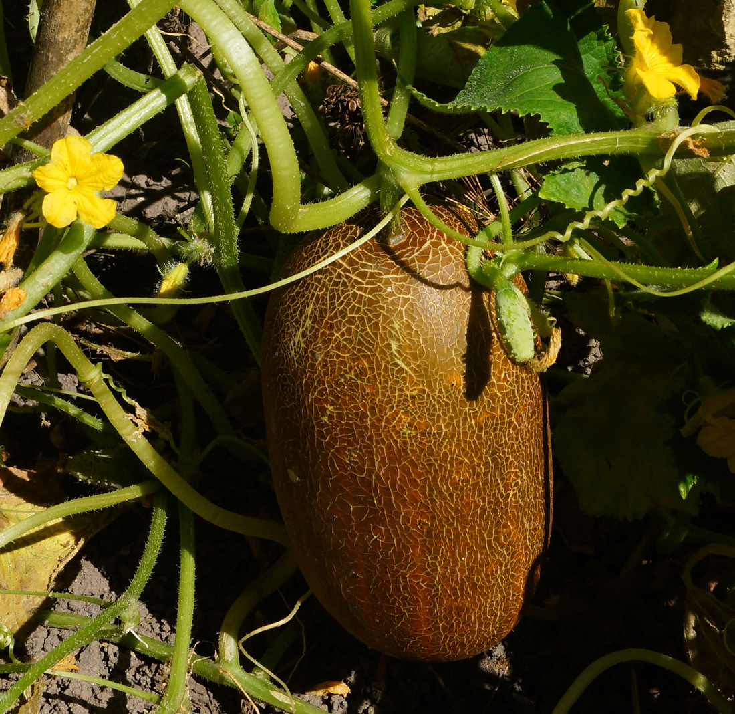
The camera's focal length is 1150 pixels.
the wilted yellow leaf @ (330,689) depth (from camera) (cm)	55.5
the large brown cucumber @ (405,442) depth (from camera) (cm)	45.7
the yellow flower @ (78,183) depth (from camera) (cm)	43.4
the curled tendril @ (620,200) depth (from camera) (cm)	44.3
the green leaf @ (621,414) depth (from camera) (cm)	51.6
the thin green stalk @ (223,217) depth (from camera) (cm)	49.7
